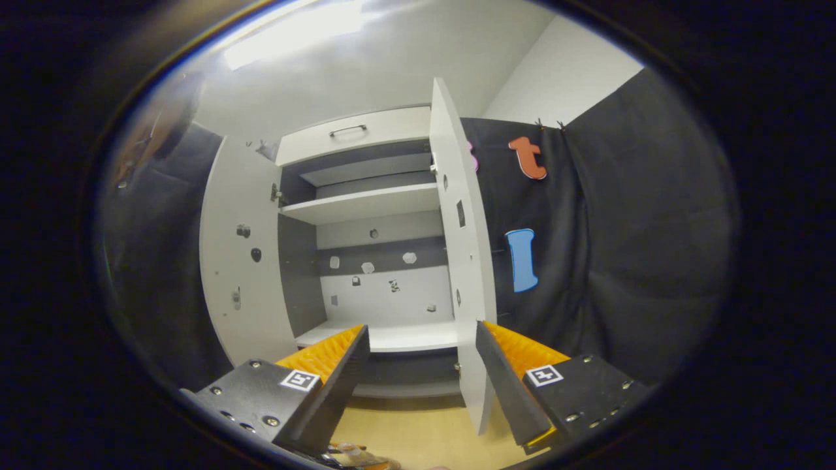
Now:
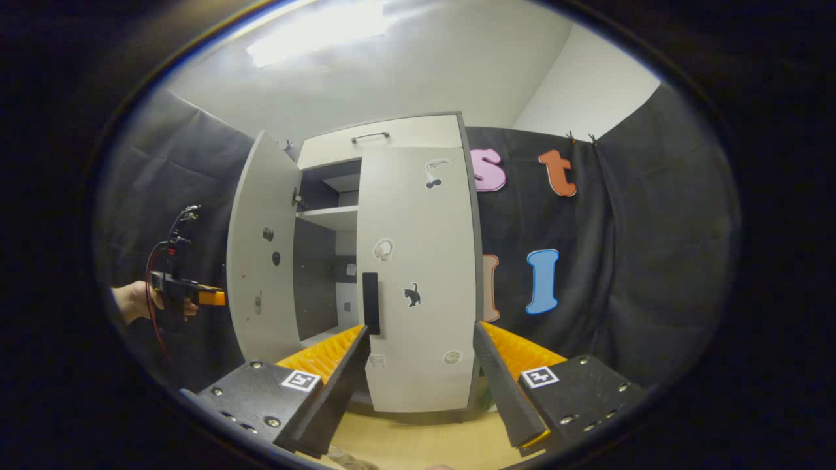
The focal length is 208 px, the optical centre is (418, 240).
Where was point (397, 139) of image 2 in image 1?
[374, 131]
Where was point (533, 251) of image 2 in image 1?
[509, 232]
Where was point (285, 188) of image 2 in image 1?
[261, 185]
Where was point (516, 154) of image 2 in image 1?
[487, 141]
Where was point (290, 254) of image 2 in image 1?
[275, 250]
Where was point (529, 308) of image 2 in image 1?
[511, 287]
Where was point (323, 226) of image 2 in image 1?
[303, 221]
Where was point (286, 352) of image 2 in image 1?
[280, 350]
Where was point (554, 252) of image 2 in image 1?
[529, 231]
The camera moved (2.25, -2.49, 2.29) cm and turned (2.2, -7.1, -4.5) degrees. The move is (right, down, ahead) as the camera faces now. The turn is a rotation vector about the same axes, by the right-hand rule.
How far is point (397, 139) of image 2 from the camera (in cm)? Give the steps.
Same point in image 1: (374, 131)
Lens distortion: too large to triangulate
Depth ≈ 53.2 cm
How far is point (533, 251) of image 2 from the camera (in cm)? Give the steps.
Same point in image 1: (509, 232)
Lens distortion: too large to triangulate
Depth ≈ 78.1 cm
